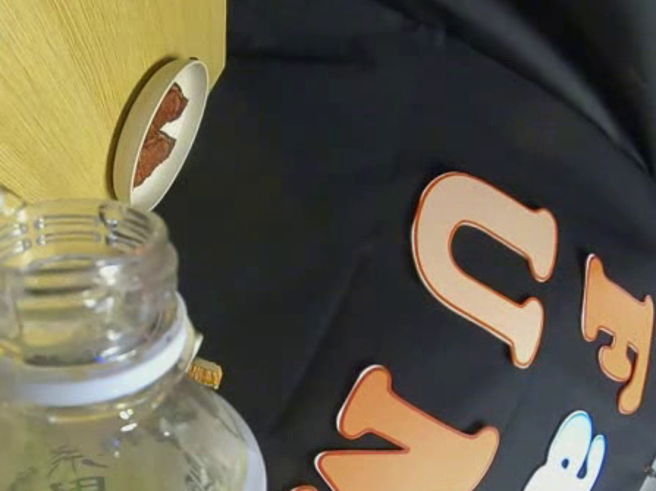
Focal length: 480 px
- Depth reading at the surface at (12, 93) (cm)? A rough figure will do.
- Approx. 26 cm
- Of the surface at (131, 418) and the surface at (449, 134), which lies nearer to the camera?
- The surface at (131, 418)
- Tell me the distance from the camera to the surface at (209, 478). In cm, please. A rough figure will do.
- Approx. 7 cm
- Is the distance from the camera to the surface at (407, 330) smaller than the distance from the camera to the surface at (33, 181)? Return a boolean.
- False
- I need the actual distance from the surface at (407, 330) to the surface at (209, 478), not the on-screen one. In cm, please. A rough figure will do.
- Approx. 64 cm
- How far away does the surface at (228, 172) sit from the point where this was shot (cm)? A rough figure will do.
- Approx. 70 cm
